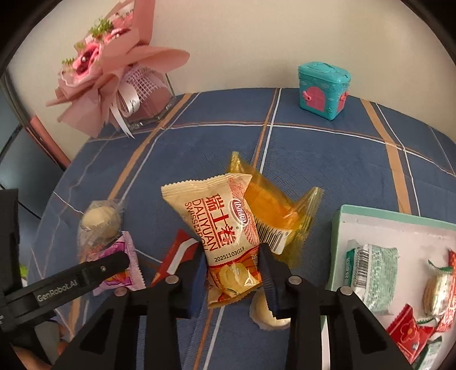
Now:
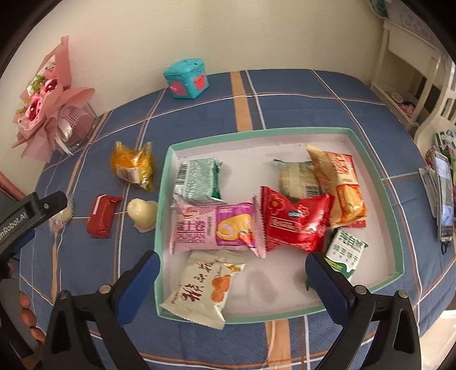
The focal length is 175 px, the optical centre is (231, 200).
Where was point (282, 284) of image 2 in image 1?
out of view
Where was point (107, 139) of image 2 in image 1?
[194, 133]
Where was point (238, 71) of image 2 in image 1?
[368, 101]
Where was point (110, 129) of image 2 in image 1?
[198, 120]
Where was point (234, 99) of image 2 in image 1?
[386, 147]
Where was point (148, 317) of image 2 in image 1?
out of view
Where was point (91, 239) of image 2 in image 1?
hidden
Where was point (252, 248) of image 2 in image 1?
out of view
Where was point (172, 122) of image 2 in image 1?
[314, 148]
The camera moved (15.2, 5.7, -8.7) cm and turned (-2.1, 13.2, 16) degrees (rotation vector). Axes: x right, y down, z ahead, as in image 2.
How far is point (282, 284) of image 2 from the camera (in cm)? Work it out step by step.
Same point in image 1: out of view, so can't triangulate
Estimated depth ≈ 16.7 cm
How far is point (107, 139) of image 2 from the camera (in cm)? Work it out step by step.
Same point in image 1: (194, 133)
Lens distortion: too large to triangulate
Estimated depth ≈ 33.4 cm
